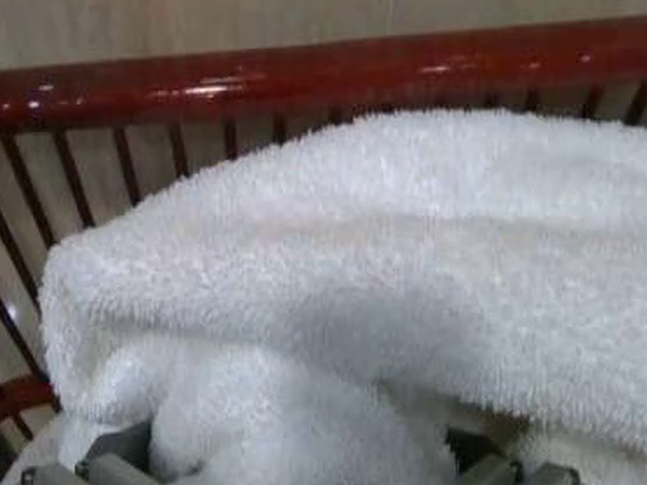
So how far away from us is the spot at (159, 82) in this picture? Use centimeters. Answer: 19 centimetres
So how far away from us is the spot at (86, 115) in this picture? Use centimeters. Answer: 18 centimetres
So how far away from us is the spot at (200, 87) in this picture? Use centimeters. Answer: 19 centimetres
